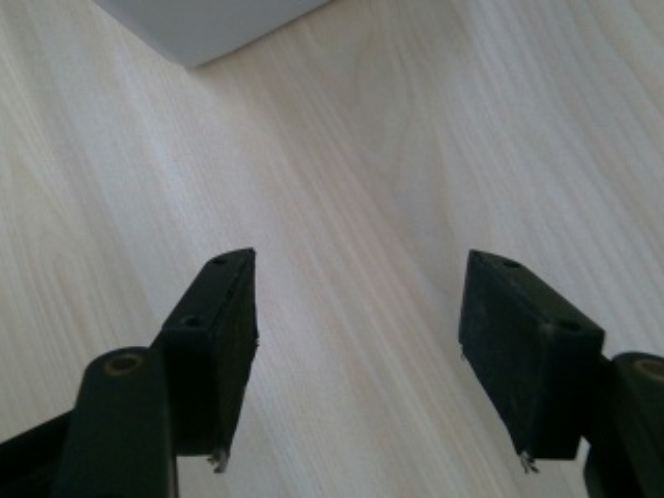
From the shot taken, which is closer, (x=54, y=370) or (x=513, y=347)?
(x=513, y=347)

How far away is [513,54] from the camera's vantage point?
19.7cm

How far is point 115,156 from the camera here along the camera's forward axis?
0.213m

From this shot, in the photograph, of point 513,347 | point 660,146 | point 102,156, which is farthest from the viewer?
point 102,156

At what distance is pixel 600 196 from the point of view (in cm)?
19.5

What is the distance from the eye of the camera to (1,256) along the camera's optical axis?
21.9 cm

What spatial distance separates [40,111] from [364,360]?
0.651ft

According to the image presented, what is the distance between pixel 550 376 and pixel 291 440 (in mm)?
162

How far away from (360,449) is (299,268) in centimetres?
8.7

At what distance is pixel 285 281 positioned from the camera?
207mm

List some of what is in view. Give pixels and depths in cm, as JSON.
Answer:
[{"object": "box", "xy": [208, 25], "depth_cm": 17.6}]

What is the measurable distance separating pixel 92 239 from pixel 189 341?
175mm

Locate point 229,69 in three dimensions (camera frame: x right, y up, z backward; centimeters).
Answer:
(-4.8, 8.3, -20.7)

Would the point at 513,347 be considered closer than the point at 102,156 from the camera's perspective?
Yes

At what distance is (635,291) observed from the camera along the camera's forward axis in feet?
0.639

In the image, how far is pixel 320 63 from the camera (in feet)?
0.669

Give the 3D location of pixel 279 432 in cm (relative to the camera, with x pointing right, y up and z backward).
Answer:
(-2.5, -8.5, -20.8)

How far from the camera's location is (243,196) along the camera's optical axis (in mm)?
208
